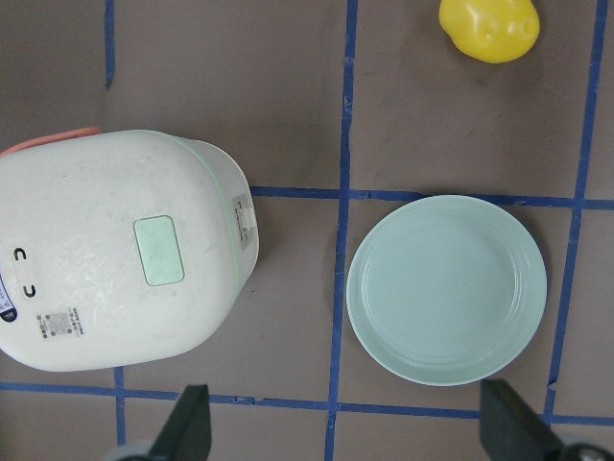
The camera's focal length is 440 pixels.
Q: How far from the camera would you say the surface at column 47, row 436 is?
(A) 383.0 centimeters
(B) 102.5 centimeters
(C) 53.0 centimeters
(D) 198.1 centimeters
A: (C) 53.0 centimeters
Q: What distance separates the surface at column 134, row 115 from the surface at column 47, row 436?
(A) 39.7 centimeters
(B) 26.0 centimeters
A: (A) 39.7 centimeters
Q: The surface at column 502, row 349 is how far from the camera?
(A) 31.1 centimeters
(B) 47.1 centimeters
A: (B) 47.1 centimeters
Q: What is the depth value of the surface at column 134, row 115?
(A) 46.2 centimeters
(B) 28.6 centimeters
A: (A) 46.2 centimeters
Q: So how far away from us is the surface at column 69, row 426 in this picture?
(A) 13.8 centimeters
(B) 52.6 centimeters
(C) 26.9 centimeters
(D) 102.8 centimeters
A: (B) 52.6 centimeters
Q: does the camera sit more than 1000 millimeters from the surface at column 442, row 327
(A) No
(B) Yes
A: (A) No
